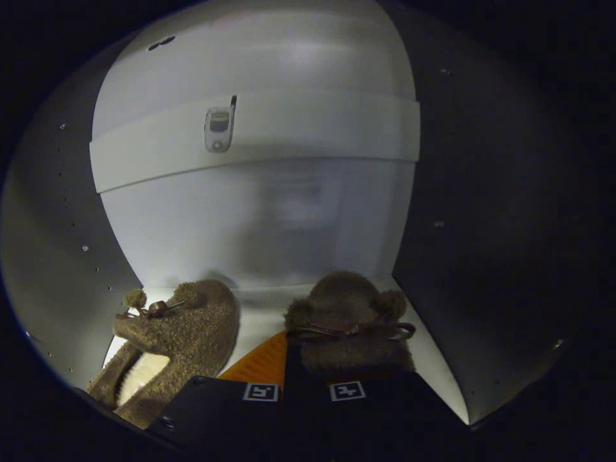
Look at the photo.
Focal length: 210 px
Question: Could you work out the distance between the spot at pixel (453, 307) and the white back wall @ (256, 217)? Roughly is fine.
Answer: 21 centimeters

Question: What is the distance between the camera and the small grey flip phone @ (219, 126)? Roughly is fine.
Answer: 14 centimeters

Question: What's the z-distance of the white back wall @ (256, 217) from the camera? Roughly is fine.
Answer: 19 centimeters

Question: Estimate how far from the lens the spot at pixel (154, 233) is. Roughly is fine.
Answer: 18 centimeters

